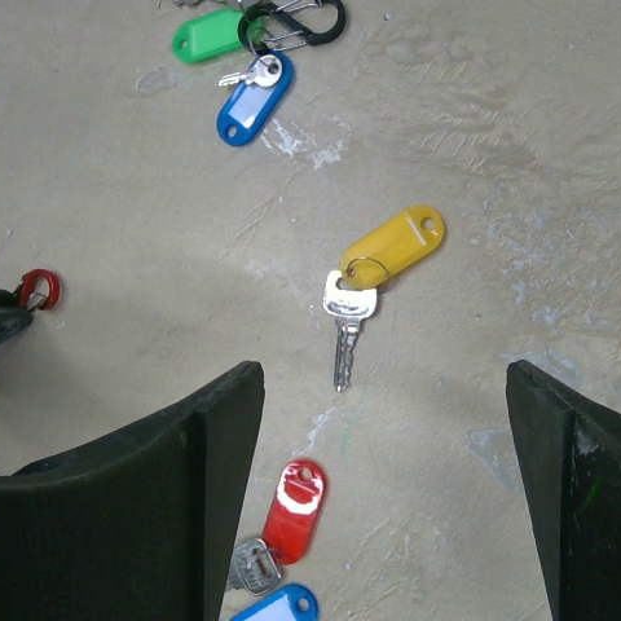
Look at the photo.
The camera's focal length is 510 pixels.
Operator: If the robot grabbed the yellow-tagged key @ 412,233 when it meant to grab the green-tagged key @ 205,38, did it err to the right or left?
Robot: Right
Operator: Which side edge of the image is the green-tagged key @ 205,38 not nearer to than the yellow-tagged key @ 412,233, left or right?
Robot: Right
